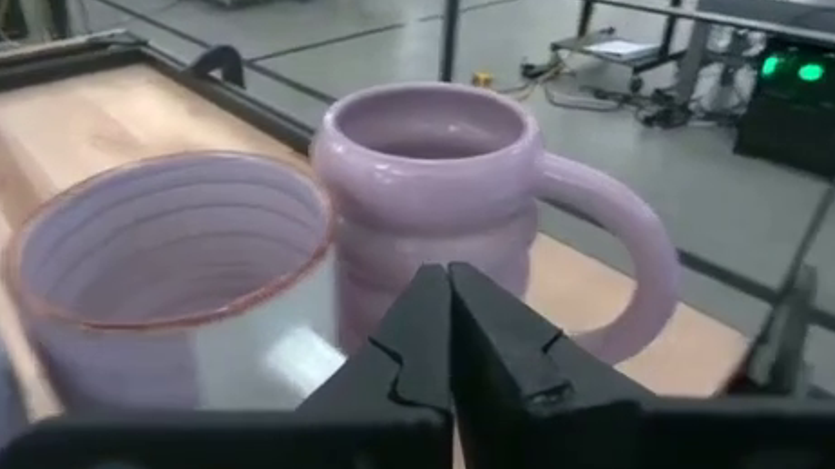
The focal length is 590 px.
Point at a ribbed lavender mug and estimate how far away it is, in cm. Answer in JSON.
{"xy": [169, 261], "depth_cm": 20.2}
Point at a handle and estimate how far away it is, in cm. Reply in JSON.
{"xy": [580, 187], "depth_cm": 18.3}
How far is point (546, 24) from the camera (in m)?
4.086
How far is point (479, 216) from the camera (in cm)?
18.2
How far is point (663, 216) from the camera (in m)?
2.067
